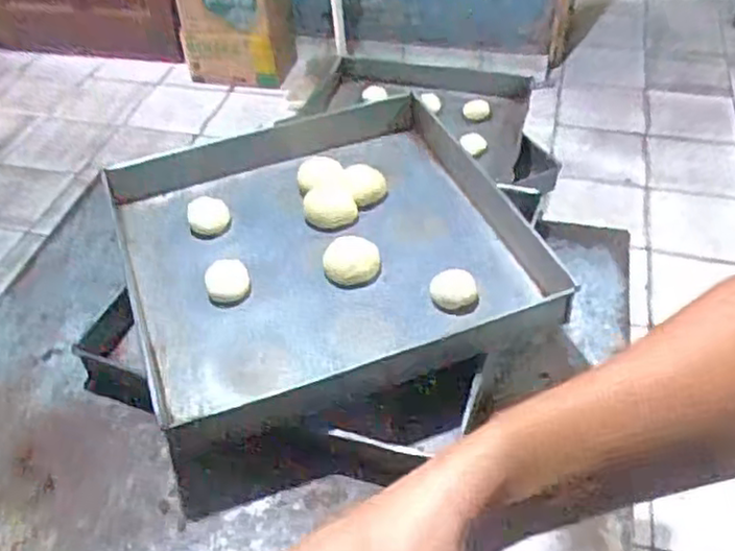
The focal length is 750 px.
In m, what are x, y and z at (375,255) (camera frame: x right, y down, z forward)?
(0.010, -0.025, 0.918)

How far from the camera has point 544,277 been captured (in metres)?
0.916

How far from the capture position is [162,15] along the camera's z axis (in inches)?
107.27

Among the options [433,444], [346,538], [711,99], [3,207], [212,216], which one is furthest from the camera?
[3,207]

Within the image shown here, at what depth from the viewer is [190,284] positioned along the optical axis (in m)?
0.949

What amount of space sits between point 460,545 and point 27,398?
78.6cm

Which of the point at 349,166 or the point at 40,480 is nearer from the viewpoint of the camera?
the point at 40,480

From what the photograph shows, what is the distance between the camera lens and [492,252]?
95.5cm

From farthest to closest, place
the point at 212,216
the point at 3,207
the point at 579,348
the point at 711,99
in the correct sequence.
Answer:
1. the point at 3,207
2. the point at 711,99
3. the point at 212,216
4. the point at 579,348

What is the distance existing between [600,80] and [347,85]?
2.797 ft

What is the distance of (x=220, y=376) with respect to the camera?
2.806 feet

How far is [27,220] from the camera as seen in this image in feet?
8.298

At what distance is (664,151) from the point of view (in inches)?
95.16

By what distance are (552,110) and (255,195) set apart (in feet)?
5.245

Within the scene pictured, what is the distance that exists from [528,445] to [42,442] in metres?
0.738

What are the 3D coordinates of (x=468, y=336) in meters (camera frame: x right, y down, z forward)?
(0.112, 0.068, 0.834)

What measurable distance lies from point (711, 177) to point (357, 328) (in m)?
1.951

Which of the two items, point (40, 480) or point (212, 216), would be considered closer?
point (40, 480)

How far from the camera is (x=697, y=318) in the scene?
0.385m

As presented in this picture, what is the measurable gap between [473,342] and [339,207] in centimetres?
28.4

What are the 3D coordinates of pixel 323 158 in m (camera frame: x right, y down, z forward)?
(-0.061, -0.161, 1.027)

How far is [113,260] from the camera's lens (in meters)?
0.989

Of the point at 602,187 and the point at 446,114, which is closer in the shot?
the point at 446,114
